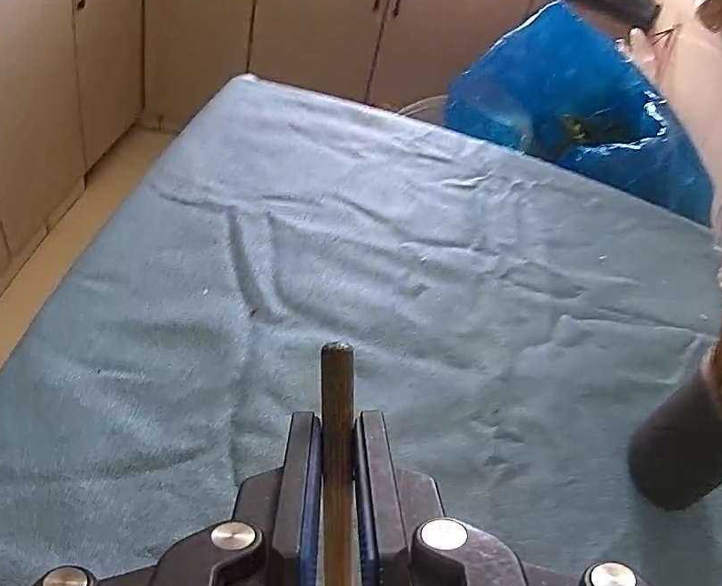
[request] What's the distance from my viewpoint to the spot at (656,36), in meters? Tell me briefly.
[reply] About 1.169 metres.
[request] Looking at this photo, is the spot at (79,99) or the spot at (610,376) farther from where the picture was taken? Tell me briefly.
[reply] I'd go with the spot at (79,99).
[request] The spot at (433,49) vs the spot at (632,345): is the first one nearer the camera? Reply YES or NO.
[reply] NO
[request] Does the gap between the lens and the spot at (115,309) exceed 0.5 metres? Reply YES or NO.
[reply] NO
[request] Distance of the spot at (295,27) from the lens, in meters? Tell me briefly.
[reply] The depth is 1.407 metres.
